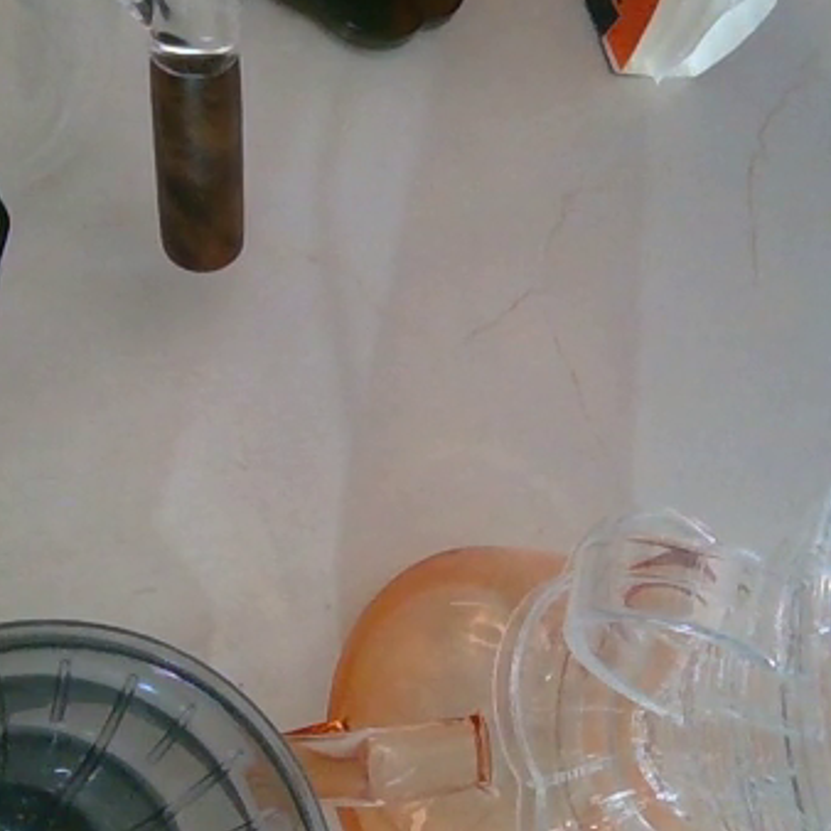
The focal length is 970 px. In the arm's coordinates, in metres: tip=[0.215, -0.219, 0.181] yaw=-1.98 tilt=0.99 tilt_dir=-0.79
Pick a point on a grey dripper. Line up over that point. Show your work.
Grey dripper: pixel (74, 805)
Going straight down, the gripper lands at: (106, 752)
Error right in the picture ≈ 0.001 m
Error up in the picture ≈ -0.009 m
Picture right, in the arm's axes = (cos(yaw), sin(yaw)) = (cos(-1.98), sin(-1.98)) = (-0.398, -0.917)
Picture up, in the arm's axes = (-sin(yaw), cos(yaw)) = (0.917, -0.398)
Move = error right × picture right + error up × picture up = 0.001 × (-0.398, -0.917) + (-0.009) × (0.917, -0.398) = (-0.009, 0.003) m
New position = tip + move = (0.215, -0.219) + (-0.009, 0.003) = (0.206, -0.216) m
Distance to move = √((-0.009)² + 0.003²) = 0.009 m
Lined up before moving (within 0.02 m)? 0.009 < 0.02, so yes
